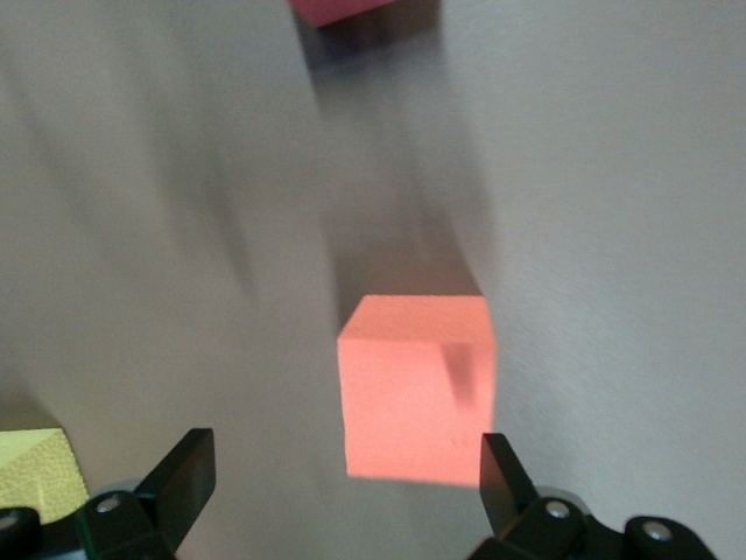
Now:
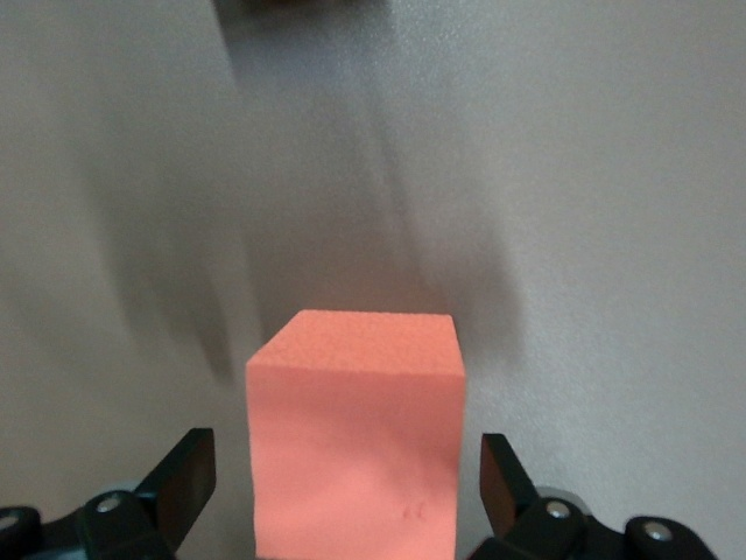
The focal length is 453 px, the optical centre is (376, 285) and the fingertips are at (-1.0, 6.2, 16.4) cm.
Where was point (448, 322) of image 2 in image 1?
[480, 302]
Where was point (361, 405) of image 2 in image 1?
[419, 367]
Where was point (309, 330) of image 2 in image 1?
[376, 312]
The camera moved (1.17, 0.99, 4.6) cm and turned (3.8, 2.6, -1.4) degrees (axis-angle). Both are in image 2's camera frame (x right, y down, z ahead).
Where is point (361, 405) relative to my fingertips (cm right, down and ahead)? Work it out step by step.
In image 1: (419, 367)
Lens distortion: small
With the camera's turn undone = (419, 367) rotated by (-3.8, -2.6, 1.4) degrees = (396, 399)
Parallax in x = 396 - 361 = 35 px
Pixels from centre = 396 - 376 = 20 px
Depth = (focal length * move right - pixels from centre * move ahead) / parallax = (453 * 1.17 - 20 * 4.6) / 35 = (530.01 - 92) / 35 = 438.01 / 35 = 12.5 cm
Right of the camera = (x - centre x) * depth / focal length = (361 - 376) * 12.5 / 453 = -0.4 cm
Down from the camera = (y - centre y) * depth / focal length = (405 - 285) * 12.5 / 453 = 3.3 cm
From the fingertips = (right, down, depth) - fingertips = (-0.4, 3.3, 12.5) - (-1.0, 6.2, 16.4) = (0.6, -2.9, -3.9) cm
If I closed now, would that point be between the fingertips? no
